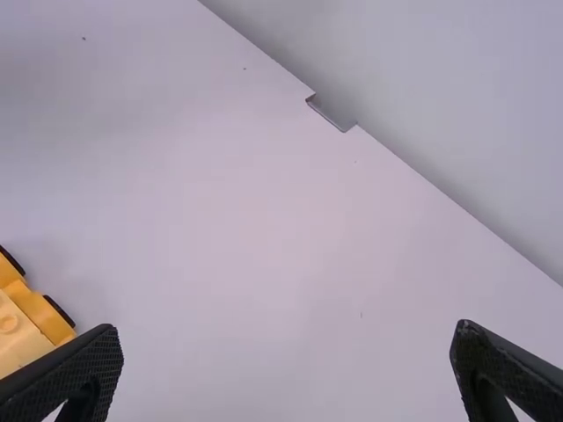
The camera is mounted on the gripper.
The camera is separated from the spot at (220, 338) by 24 cm.
Of the spot at (491, 209) and the spot at (229, 243), nearest the camera position is the spot at (229, 243).
Of the spot at (138, 87) and the spot at (316, 400), the one nearer the lens is the spot at (316, 400).
Seen from the camera, the spot at (197, 83) lies at a depth of 38 cm.
From the viewpoint of this photo, the spot at (343, 207) is 35 cm away.
